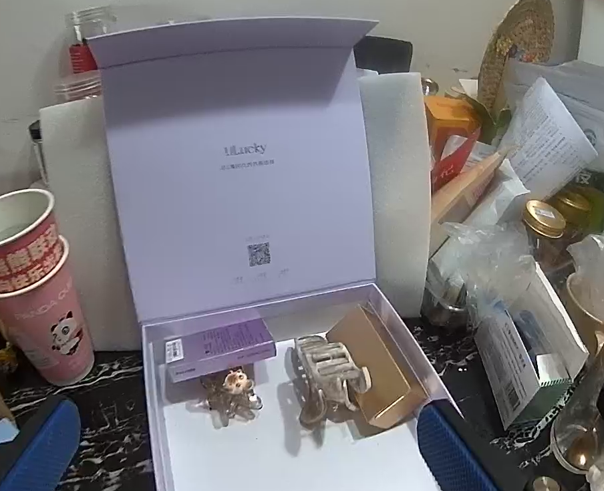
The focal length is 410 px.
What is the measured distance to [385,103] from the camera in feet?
1.168

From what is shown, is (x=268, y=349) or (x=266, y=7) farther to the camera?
(x=266, y=7)

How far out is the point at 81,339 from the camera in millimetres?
328

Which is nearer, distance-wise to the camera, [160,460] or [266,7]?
[160,460]

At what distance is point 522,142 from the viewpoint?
1.524 ft

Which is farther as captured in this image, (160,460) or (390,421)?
(390,421)

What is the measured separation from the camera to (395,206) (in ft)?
1.243

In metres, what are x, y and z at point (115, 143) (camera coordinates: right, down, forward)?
(-0.148, -0.086, 0.302)

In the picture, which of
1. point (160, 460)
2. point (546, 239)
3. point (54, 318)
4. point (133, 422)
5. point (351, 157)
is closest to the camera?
point (160, 460)

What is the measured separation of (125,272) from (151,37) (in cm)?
20.3

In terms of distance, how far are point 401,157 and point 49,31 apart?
42.4cm

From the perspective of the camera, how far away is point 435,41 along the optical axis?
63.6 centimetres

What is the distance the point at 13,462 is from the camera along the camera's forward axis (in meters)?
0.063

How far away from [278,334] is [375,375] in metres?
0.111

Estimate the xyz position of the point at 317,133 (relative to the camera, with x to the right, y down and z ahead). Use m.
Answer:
(0.015, -0.098, 0.353)

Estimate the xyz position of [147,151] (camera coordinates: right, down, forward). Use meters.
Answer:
(-0.123, -0.078, 0.311)

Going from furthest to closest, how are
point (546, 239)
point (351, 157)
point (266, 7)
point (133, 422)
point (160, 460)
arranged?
point (266, 7) → point (546, 239) → point (351, 157) → point (133, 422) → point (160, 460)

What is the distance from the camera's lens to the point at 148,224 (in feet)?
1.052

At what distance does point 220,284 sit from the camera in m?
0.348

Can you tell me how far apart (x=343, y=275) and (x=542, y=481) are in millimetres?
319

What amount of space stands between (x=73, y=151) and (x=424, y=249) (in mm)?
332

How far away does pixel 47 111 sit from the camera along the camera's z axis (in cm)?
28.2

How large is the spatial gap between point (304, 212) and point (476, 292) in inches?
7.08
